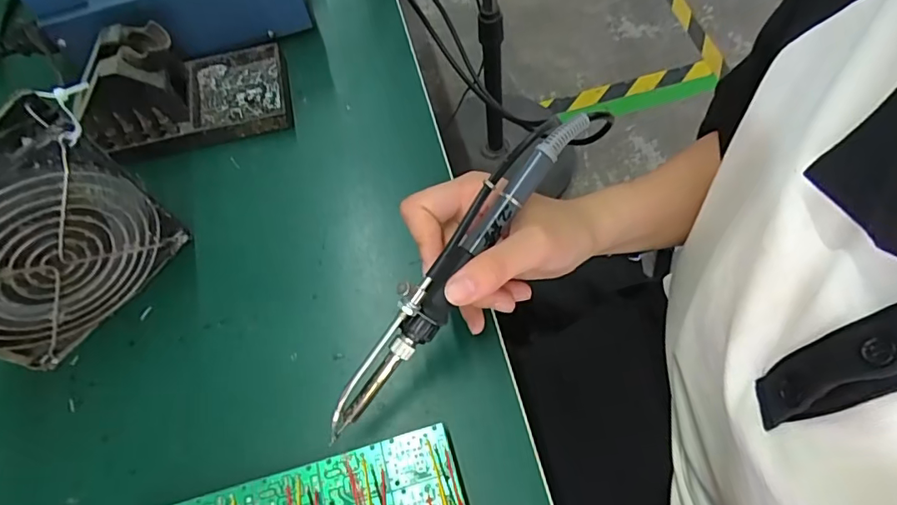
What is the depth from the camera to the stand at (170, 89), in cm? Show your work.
Edge pixels: (73, 104), (287, 74)
Physical size across the line of sight ~ 15.5 cm
Size in pixels = sqrt((287 - 73)**2 + (104 - 74)**2) = 216 px
Focal length ~ 530 px
Distance from the camera = focal length * physical size / size in pixels = 530 * 15.5 / 216 = 38.0 cm
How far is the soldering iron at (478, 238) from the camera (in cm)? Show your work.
Edge pixels: (606, 111), (330, 438)
Physical size across the line of sight ~ 21.9 cm
Size in pixels = sqrt((606 - 330)**2 + (438 - 111)**2) = 428 px
Distance from the camera = focal length * physical size / size in pixels = 530 * 21.9 / 428 = 27.1 cm
